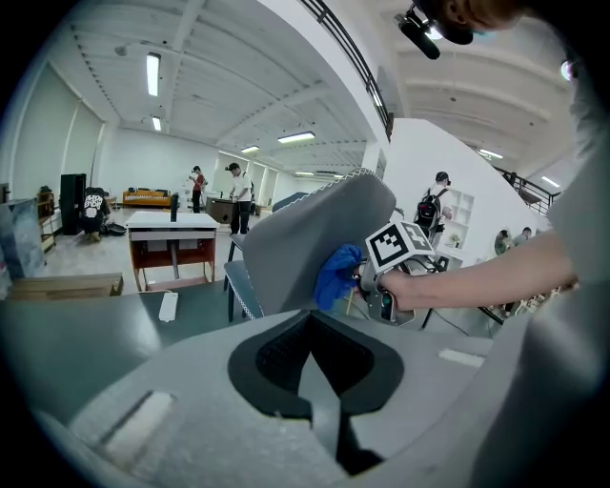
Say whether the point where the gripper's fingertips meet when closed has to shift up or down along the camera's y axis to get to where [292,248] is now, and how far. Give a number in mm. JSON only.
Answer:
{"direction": "up", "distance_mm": 42}

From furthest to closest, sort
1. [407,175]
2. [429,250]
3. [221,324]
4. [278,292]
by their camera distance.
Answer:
[407,175] → [221,324] → [278,292] → [429,250]

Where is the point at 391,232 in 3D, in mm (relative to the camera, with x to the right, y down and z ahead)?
(132, -14, 203)

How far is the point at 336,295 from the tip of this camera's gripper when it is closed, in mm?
228

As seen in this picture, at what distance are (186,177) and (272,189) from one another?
3.37 metres

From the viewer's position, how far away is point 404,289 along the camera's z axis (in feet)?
0.63

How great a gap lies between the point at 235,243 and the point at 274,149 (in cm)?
523.7

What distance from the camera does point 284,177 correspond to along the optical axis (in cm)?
534.6

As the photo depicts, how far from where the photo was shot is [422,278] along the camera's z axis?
0.18 m

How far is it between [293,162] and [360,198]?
20.382ft

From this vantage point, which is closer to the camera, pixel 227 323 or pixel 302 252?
pixel 302 252

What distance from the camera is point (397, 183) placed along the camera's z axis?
294.5cm

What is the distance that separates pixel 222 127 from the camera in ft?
10.75

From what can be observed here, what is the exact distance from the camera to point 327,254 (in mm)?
267

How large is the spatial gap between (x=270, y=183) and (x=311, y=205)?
5610 millimetres

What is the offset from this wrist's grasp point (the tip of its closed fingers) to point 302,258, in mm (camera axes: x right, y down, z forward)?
(-13, -25, 126)

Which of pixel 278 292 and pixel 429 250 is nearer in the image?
pixel 429 250

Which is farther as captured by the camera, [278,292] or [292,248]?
[278,292]

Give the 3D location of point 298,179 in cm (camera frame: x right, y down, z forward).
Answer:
(-28.5, -252.5, 560.0)

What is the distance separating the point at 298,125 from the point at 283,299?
12.681 feet

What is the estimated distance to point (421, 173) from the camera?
2.60 m

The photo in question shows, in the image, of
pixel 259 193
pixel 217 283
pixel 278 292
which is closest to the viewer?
pixel 278 292

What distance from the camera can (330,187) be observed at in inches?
7.76

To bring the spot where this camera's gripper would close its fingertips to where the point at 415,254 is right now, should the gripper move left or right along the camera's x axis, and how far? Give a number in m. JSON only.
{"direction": "right", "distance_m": 0.143}

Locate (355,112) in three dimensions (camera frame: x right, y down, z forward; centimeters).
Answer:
(76.6, -200.6, 173.6)

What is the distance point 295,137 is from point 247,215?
2139 millimetres

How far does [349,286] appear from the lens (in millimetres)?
310
